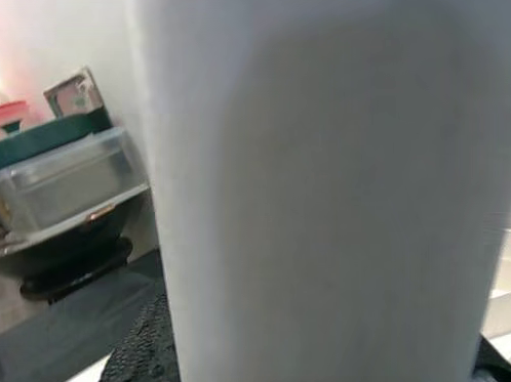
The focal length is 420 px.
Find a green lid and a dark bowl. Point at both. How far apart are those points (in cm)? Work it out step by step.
Green lid: pixel (20, 146), depth ≈ 78.0 cm
Dark bowl: pixel (22, 259), depth ≈ 81.3 cm
Offset in the image plane ≈ 21.5 cm
Depth offset = 81.3 − 78.0 = 3.3 cm
Total distance = √(offset in the image plane² + depth offset²) = √(21.5² + 3.3²) = 21.8 cm
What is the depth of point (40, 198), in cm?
79.7
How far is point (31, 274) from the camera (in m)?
0.85
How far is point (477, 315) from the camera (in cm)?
5.7
